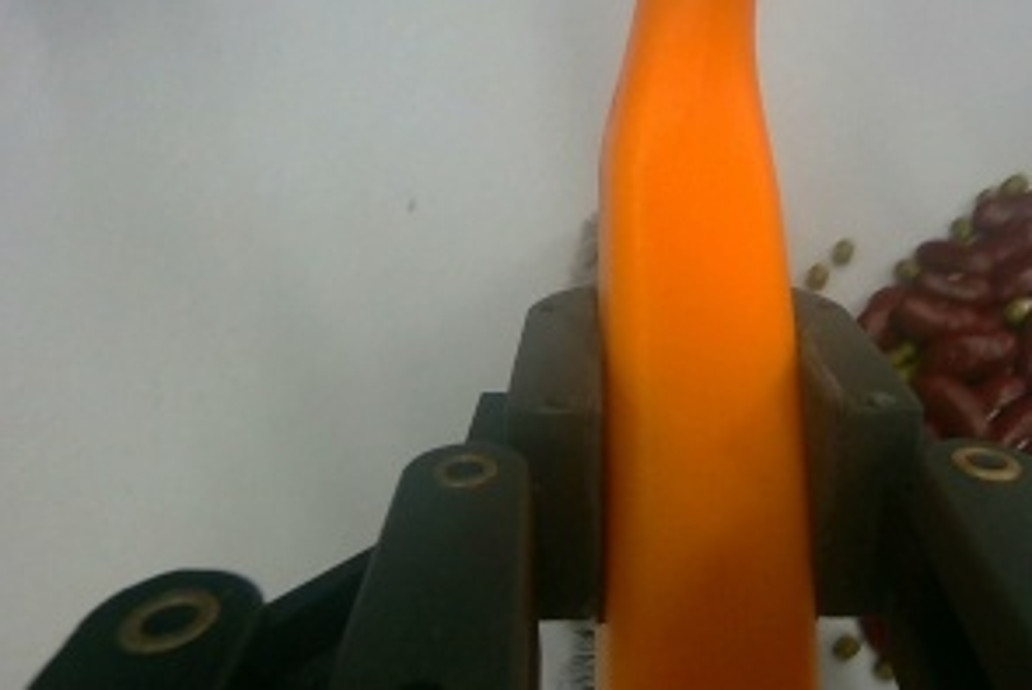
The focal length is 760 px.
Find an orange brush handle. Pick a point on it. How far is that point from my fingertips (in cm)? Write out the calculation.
Where the fingertips would meet: pixel (685, 404), depth ≈ 11.2 cm
Orange brush handle: pixel (711, 614), depth ≈ 7.8 cm
Forward = object depth − fingertip depth = 7.8 − 11.2 = -3.4 cm
Right of the fingertips ≈ 0.0 cm
Down from the fingertips ≈ 2.0 cm
Distance = √(forward² + right² + down²) = √((-3.4)² + 0.0² + 2.0²) = 3.9 cm
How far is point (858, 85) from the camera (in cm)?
16.6
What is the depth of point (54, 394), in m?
0.171
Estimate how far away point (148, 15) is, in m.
0.199
